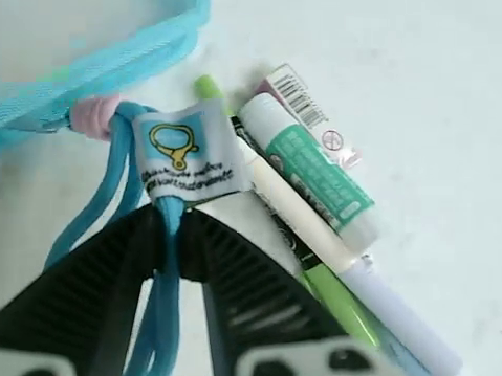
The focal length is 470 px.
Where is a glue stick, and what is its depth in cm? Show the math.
Location: (289, 148)
Opposite edges: (249, 102), (374, 240)
Size in the image = √((374 - 249)² + (240 - 102)²) = 186 px
Physical size ≈ 8.0 cm
Distance from the camera = focal length · physical size / size in the image = 470 · 8.0 / 186 = 20.2 cm
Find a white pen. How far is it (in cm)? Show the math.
Location: (367, 285)
Opposite edges: (347, 285), (365, 267)
Size in the image = √((365 - 347)² + (285 - 267)²) = 25 px
Physical size ≈ 1.1 cm
Distance from the camera = focal length · physical size / size in the image = 470 · 1.1 / 25 = 20.7 cm
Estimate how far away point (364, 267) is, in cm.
19.3
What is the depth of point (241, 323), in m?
0.090
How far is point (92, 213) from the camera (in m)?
0.154
